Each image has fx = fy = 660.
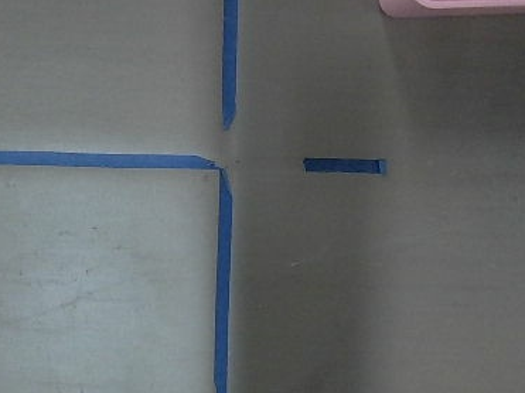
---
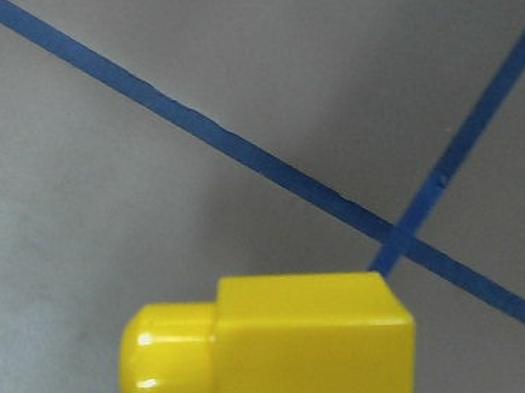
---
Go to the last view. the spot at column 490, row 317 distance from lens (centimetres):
31.6
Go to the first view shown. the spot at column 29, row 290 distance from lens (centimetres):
47.8
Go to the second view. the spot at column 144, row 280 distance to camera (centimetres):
30.0
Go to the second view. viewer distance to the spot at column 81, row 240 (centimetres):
29.5
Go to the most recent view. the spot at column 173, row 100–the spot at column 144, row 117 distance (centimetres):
1.5
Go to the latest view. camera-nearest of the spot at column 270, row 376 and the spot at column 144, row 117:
spot at column 270, row 376
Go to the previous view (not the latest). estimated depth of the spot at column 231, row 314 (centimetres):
49.1
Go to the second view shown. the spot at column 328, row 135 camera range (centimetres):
29.8
